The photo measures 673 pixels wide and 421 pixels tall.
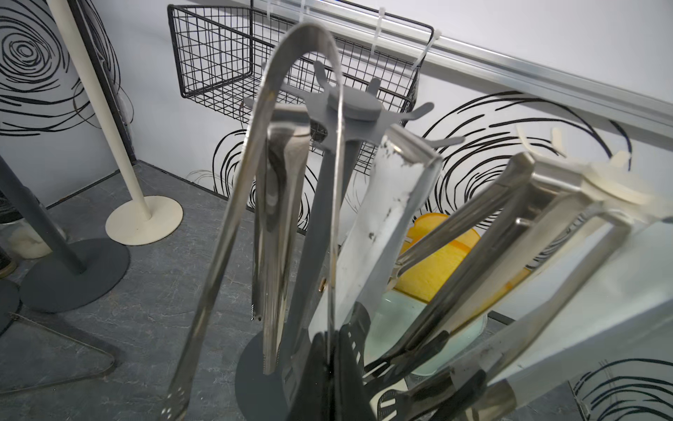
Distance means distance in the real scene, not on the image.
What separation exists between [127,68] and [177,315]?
20.96 inches

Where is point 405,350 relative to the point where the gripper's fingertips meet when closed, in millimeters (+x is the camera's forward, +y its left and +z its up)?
(92, -60, -54)

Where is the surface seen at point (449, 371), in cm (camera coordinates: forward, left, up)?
(17.4, -8.9, -11.1)

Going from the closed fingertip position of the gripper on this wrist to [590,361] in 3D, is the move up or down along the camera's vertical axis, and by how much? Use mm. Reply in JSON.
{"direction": "down", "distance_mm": 24}

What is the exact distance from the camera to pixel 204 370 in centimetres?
36.0

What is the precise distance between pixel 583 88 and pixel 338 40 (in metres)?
0.32

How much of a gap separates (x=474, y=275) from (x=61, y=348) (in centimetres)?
54.2

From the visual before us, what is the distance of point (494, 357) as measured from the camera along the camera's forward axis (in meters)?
0.14

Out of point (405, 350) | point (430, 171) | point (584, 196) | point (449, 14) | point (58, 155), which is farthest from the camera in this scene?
point (58, 155)

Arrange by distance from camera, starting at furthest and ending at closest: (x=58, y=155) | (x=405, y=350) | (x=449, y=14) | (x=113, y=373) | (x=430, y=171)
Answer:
(x=58, y=155)
(x=113, y=373)
(x=449, y=14)
(x=405, y=350)
(x=430, y=171)

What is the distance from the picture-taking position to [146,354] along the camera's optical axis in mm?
359

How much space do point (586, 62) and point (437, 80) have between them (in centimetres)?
16.8

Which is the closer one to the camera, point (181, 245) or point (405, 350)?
point (405, 350)

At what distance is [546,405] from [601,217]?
1.738ft

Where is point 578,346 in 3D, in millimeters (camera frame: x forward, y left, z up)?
(121, -128, -66)

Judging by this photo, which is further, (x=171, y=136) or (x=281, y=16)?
(x=171, y=136)

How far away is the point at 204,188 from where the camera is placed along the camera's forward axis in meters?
0.65

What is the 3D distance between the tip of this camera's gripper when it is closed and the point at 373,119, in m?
0.09

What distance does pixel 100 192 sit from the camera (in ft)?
1.81

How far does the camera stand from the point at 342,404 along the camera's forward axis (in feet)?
0.20

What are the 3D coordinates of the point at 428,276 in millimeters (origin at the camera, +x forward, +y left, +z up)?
(329, -138, -87)

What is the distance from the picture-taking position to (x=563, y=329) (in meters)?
0.11

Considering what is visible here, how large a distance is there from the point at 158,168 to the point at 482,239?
0.79 m

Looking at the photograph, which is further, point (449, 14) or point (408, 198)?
point (449, 14)

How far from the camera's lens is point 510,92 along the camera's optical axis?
0.34 m

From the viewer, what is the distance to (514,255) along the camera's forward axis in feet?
0.41

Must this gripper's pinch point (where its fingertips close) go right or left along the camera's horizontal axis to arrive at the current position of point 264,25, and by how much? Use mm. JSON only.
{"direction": "left", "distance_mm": 100}
